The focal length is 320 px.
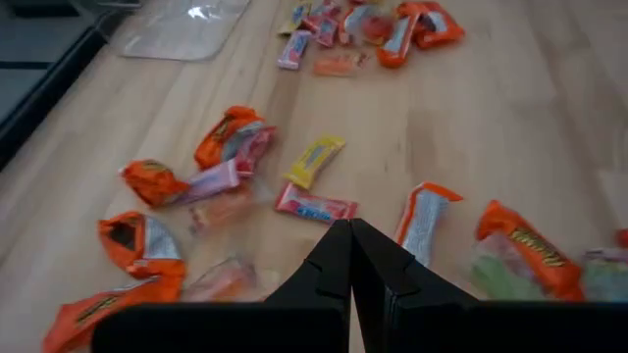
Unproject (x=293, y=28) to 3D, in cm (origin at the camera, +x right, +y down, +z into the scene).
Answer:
(-2.6, -17.9, 37.6)

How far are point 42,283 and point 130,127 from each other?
0.157 meters

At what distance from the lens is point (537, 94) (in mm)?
293

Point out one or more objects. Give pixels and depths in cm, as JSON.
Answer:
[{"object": "pink-and-yellow sweet", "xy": [314, 159], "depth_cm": 26.5}]

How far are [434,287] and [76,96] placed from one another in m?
0.436

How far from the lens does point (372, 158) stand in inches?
10.68

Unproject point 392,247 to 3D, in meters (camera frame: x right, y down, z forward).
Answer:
(0.020, 0.017, 0.081)

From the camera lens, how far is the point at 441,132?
0.279 m

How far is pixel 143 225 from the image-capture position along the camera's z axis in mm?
231

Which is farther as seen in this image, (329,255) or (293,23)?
(293,23)

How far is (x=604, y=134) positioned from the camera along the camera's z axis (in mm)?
261

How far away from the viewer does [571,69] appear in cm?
30.6

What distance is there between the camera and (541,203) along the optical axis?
23.4cm

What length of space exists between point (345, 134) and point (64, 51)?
0.360 meters

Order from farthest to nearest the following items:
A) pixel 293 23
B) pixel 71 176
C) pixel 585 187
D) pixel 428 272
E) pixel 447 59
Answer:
pixel 293 23 → pixel 447 59 → pixel 71 176 → pixel 585 187 → pixel 428 272

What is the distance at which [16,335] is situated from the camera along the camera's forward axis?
219 mm

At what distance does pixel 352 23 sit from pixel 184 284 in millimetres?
306

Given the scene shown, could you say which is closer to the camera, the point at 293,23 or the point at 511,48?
the point at 511,48
